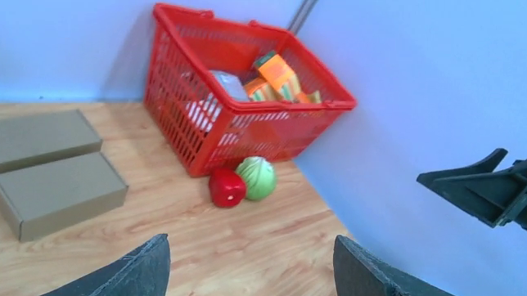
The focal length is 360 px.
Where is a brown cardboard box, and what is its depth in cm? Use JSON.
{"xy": [51, 195], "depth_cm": 55.0}
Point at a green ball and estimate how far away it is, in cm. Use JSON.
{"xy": [256, 170], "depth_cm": 79.4}
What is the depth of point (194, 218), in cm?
72.7
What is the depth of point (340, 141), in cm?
98.3
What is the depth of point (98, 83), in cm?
80.2
